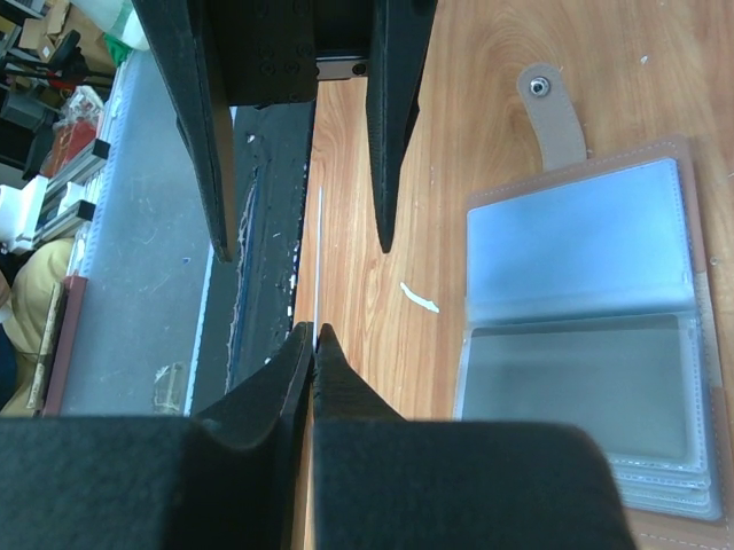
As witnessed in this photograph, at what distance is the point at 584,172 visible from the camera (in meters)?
0.231

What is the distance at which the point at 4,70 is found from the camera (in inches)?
153.34

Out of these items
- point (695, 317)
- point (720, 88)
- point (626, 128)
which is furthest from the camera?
point (626, 128)

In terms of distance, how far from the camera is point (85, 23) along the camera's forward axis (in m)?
3.179

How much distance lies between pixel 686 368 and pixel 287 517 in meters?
0.172

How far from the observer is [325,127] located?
397 millimetres

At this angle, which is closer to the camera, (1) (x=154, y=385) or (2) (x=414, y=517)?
(2) (x=414, y=517)

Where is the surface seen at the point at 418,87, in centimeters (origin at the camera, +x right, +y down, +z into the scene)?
(1.6, -6.1, 16.2)

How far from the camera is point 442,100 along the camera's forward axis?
1.046 ft

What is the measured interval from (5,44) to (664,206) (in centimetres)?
529.2

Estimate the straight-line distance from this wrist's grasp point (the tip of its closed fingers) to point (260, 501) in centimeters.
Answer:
9.7

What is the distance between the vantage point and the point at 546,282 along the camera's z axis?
0.229 m

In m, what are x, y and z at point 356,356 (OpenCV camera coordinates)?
(-0.007, 0.051, 0.310)

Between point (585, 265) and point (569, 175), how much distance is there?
4.6cm

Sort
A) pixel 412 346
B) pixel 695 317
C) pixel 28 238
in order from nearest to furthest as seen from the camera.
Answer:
pixel 695 317
pixel 412 346
pixel 28 238

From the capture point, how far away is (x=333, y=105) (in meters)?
0.397

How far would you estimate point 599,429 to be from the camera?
0.624ft

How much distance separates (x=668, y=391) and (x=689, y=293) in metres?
0.039

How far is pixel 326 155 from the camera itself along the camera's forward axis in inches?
15.20

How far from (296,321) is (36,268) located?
0.696 metres

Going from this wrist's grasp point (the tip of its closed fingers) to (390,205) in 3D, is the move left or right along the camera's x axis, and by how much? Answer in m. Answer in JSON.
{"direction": "right", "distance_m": 0.024}

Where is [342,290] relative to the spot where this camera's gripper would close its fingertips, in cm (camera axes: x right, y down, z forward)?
(-0.1, -0.8, 18.6)

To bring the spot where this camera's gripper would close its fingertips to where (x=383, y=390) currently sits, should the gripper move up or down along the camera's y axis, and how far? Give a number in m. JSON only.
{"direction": "down", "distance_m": 0.048}

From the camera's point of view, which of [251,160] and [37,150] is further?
[37,150]

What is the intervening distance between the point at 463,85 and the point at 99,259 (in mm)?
576

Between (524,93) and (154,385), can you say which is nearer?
(524,93)

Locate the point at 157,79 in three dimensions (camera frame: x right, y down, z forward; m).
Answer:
(-0.311, -0.290, 0.707)
